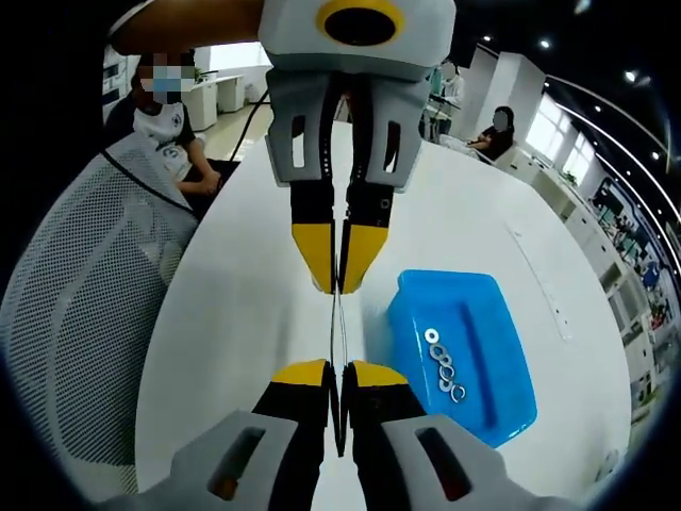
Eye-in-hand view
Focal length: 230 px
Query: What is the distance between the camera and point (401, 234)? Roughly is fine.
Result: 311 mm
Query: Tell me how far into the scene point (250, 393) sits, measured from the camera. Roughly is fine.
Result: 148 mm
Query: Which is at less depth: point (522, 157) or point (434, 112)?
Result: Point (434, 112)
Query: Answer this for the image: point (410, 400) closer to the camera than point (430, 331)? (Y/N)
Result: Y
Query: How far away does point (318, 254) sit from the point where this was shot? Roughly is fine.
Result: 123 mm
